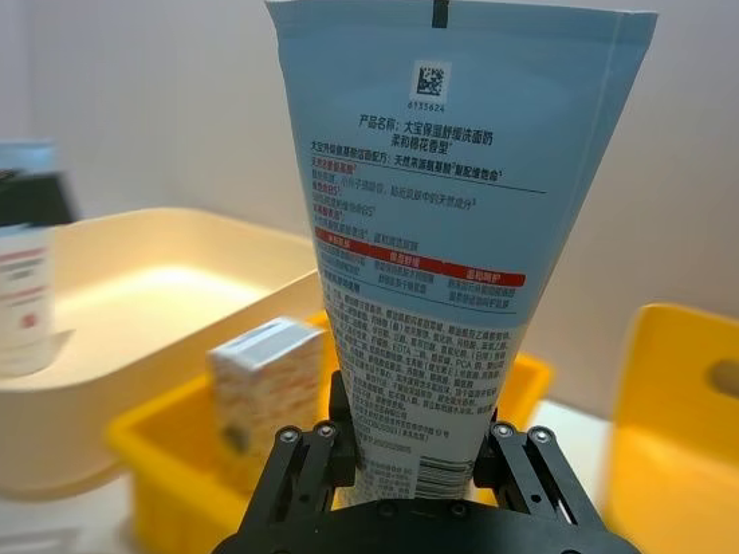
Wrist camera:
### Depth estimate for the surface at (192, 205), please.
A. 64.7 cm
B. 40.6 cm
A

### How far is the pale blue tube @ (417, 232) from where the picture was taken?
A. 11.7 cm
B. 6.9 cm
A

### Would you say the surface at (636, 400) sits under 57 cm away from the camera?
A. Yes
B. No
A

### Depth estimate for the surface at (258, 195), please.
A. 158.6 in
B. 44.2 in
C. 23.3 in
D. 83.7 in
C

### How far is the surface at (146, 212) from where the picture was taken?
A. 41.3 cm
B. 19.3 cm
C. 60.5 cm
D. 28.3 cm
C

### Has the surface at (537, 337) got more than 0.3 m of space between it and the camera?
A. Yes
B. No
A

